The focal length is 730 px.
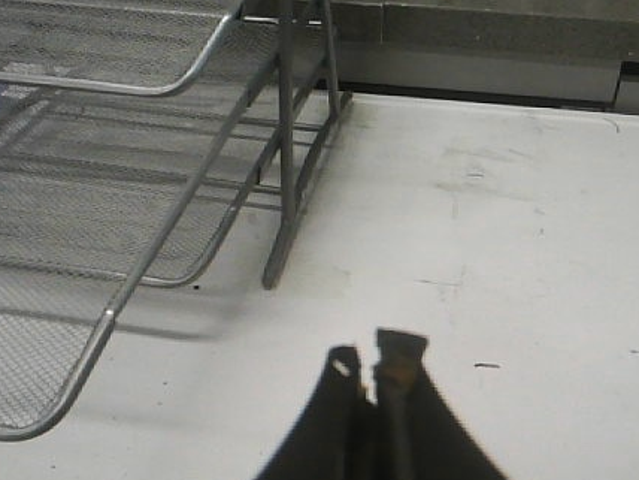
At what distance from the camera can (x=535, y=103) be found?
0.702 metres

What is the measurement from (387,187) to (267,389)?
0.742 ft

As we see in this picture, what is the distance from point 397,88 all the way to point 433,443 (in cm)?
66.5

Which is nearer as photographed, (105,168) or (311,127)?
(105,168)

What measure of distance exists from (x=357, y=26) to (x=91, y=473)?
456 mm

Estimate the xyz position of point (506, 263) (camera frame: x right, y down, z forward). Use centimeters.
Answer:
(13.4, 1.7, 52.3)

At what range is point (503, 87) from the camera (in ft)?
2.288

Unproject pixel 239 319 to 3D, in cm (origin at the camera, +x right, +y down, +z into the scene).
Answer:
(-5.2, 5.1, 48.5)

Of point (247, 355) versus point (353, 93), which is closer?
point (247, 355)

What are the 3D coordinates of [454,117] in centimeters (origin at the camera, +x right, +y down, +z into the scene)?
(12.9, -11.7, 69.2)

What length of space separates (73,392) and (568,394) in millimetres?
273

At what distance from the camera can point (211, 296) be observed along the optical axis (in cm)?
50.2

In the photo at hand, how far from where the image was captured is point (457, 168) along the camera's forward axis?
0.622 meters

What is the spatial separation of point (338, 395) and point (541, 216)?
50.3 centimetres

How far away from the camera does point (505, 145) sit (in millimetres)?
649

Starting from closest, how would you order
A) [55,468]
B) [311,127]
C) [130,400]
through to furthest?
[55,468] → [130,400] → [311,127]

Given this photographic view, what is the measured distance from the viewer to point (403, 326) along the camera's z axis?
47.6 centimetres

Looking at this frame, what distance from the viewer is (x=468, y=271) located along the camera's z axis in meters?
0.518

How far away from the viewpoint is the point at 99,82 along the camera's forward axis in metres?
0.403

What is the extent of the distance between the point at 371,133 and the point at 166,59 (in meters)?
0.276

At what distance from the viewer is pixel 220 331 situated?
477mm

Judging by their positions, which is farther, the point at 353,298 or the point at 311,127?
the point at 311,127

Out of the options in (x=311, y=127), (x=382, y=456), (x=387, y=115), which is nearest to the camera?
(x=382, y=456)
